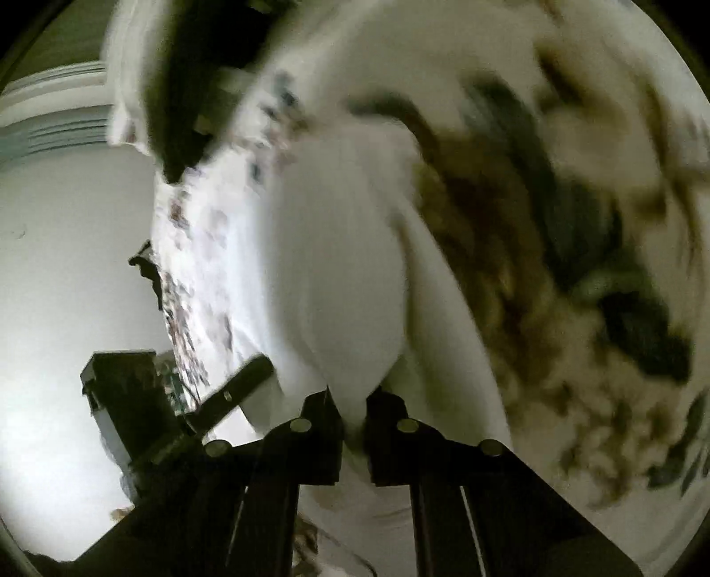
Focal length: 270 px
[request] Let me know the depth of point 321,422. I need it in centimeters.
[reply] About 7.8 cm
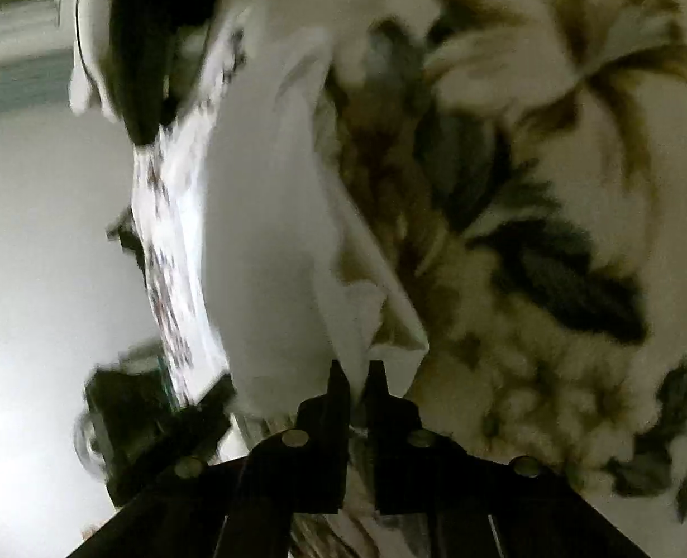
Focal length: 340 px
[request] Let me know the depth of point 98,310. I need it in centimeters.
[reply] About 146.6 cm
